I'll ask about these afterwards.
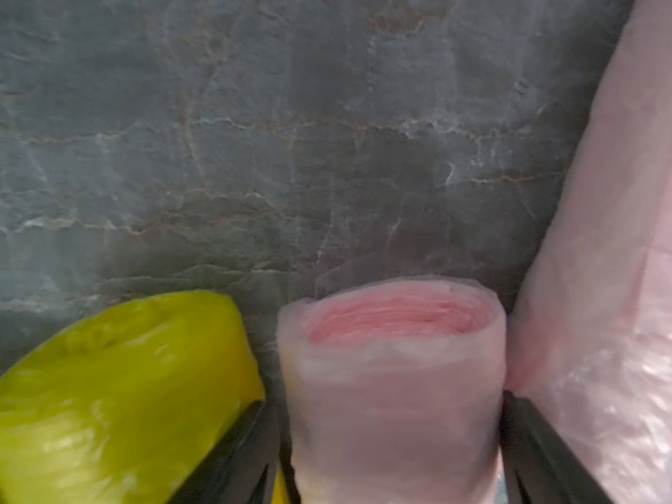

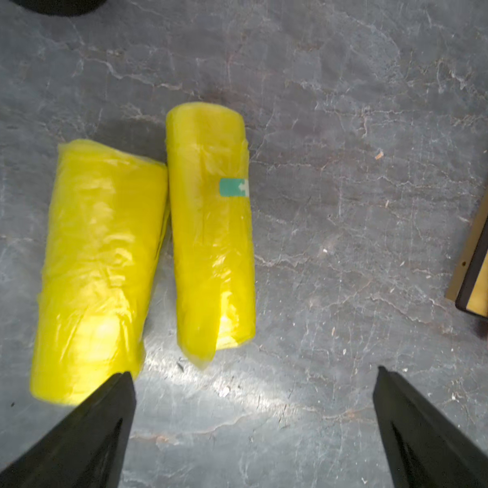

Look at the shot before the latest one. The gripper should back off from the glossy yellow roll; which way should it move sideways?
right
